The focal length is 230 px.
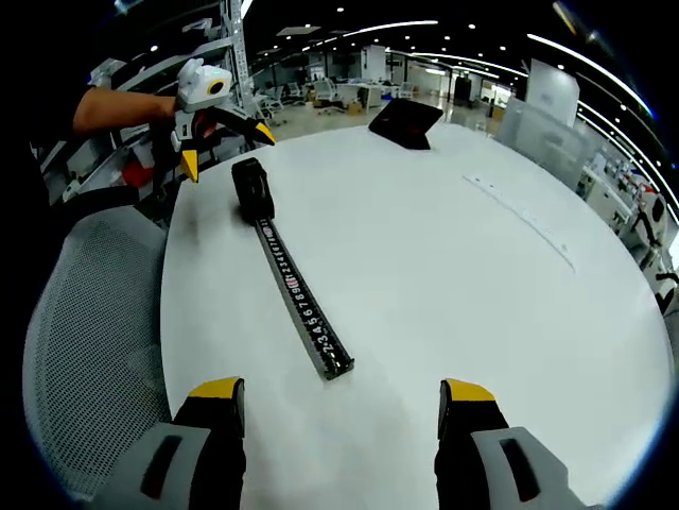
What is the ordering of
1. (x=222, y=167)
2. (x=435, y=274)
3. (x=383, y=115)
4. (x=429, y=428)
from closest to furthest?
1. (x=429, y=428)
2. (x=435, y=274)
3. (x=222, y=167)
4. (x=383, y=115)

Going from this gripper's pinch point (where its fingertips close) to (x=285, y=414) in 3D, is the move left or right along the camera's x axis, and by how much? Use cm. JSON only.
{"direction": "left", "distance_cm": 5.0}

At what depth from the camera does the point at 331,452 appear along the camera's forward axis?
133mm

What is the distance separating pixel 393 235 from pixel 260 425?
259 mm

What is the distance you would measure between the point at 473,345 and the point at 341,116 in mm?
4409

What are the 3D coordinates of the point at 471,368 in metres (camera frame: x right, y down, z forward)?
(0.120, 0.090, 0.169)

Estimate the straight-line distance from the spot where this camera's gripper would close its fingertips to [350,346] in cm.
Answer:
6.7

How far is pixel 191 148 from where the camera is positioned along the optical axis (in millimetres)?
212

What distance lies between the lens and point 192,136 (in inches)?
8.51

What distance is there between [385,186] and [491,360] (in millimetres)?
310

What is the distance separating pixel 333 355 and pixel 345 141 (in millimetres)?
547

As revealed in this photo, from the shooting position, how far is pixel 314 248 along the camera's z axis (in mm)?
273

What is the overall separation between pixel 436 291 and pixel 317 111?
5.026 metres

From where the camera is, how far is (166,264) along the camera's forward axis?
10.87 inches

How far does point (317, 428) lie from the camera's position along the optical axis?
0.480ft

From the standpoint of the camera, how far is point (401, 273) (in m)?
0.243

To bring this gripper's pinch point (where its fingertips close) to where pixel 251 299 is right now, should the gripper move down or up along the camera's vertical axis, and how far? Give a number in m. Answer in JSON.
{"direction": "up", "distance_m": 0.031}

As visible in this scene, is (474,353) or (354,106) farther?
(354,106)

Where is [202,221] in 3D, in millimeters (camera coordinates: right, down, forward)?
(-248, -87, 337)

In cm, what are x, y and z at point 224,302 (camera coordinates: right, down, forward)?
(-13.3, 3.6, 22.7)

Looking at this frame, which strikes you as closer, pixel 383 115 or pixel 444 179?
pixel 444 179

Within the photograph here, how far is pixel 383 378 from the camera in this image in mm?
171

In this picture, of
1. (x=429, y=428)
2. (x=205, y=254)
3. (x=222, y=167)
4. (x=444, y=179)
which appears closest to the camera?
(x=429, y=428)

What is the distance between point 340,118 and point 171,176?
3473mm

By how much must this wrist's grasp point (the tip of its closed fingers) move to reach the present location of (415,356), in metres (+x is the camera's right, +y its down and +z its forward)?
(0.061, 0.014, 0.057)

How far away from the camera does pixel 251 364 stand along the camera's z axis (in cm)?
18.2
